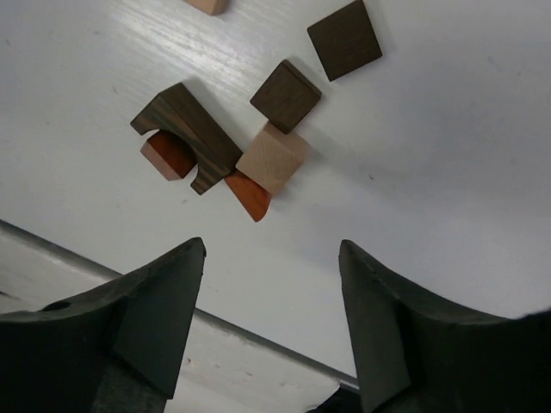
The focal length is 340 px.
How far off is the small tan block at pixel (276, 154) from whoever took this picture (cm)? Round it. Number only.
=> 19
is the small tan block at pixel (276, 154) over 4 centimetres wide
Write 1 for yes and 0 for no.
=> 0
